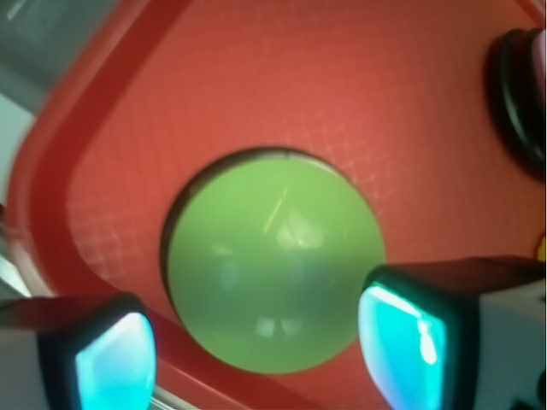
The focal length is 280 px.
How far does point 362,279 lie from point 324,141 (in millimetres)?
61

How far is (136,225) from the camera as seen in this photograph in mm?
114

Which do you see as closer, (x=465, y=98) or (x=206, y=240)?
(x=206, y=240)

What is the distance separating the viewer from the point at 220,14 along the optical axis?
0.388ft

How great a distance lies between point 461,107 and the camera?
126 millimetres

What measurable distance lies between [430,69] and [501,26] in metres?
0.057

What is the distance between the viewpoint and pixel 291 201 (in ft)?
0.281

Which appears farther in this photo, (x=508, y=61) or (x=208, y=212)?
(x=508, y=61)

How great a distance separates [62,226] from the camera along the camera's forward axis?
10.9 cm

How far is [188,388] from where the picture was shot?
103 millimetres

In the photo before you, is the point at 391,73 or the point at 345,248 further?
the point at 391,73

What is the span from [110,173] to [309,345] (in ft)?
0.326

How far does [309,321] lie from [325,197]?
3.8 centimetres

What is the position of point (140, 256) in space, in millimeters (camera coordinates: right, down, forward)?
(-49, 20, 115)

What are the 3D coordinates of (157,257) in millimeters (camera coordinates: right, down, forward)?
(-42, 20, 115)

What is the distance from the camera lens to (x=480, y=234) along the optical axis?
126 millimetres

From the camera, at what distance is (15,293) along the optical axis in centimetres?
10.2

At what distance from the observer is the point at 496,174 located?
12.7 cm

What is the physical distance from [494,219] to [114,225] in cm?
17.2

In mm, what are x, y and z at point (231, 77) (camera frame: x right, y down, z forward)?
(-12, -56, 118)

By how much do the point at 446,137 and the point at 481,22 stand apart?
6.8cm
